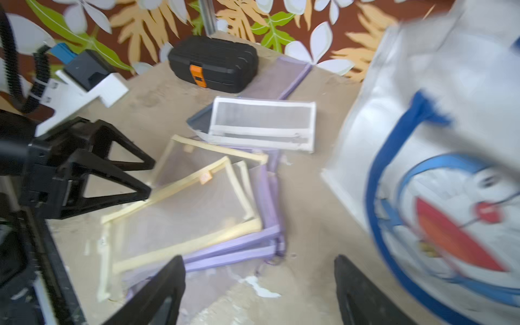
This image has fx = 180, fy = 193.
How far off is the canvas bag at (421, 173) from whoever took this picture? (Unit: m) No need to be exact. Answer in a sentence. The canvas bag at (421, 173) sits 0.18 metres from the camera.
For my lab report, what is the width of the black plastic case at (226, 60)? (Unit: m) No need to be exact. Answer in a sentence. To fit around the black plastic case at (226, 60), the fingers should spread 0.15 metres.
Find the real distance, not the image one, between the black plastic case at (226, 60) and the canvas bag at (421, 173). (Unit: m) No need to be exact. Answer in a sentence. The 3D distance between the black plastic case at (226, 60) and the canvas bag at (421, 173) comes to 0.46 metres.
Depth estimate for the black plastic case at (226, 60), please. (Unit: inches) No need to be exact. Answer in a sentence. The black plastic case at (226, 60) sits 19 inches from the camera.
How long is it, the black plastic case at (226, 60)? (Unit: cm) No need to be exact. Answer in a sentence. The estimated length of the black plastic case at (226, 60) is 25 centimetres.
